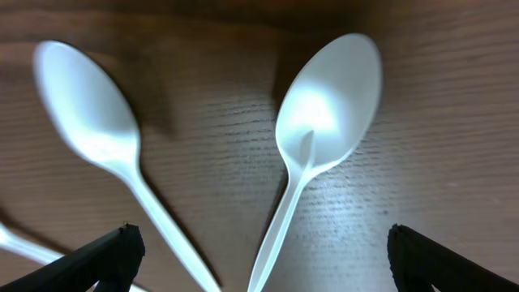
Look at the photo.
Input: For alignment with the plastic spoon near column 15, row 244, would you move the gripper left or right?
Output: left
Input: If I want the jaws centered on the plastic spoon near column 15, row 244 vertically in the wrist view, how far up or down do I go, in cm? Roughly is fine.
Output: down: 5
